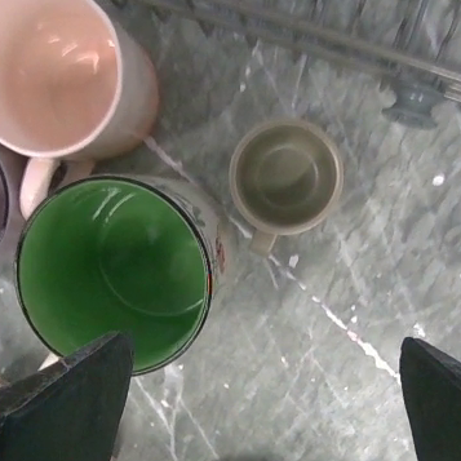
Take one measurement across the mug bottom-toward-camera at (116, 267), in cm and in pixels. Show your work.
True span ~ 10.1 cm
Edges: (21, 244), (216, 292)
Span in pixels = sqrt((216 - 21)**2 + (292 - 244)**2) = 201 px
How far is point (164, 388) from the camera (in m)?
0.378
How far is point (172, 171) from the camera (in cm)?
34.8
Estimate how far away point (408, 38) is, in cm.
32.4
